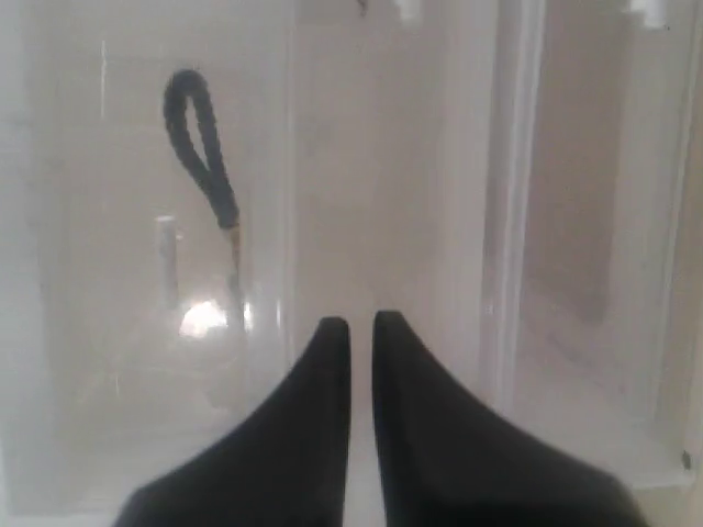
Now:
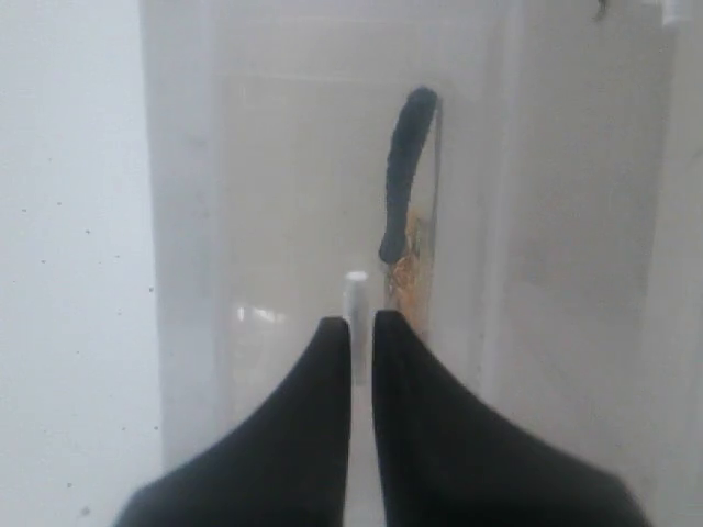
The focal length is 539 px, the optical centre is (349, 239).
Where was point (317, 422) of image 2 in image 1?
on the gripper
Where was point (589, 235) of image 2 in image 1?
[364, 183]
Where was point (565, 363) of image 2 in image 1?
[357, 292]
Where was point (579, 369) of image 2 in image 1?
[369, 295]
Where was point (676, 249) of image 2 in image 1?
[432, 191]
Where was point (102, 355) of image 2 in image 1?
out of view
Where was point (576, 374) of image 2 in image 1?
[367, 300]
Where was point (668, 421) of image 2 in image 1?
[441, 331]
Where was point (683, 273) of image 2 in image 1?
[439, 210]
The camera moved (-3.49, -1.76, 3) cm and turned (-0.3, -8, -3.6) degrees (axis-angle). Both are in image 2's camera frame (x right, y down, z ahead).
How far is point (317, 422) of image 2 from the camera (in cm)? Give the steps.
Match in image 1: it moves with the camera, so can't triangulate
Depth ≈ 7.9 cm
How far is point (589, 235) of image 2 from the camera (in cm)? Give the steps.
Match in image 1: (364, 183)
Lens distortion: small
With the camera's turn undone = (364, 183) rotated by (0.3, 8, 3.6) degrees = (444, 183)
Parallax in x = 444 - 589 = -145 px
Pixels from centre = 444 - 349 = 95 px
Depth = (focal length * move right - pixels from centre * move ahead) / parallax = (539 * (-3.49) - 95 * 3) / (-145) = (-1881.11 - 285) / (-145) = -2166.11 / (-145) = 14.9 cm
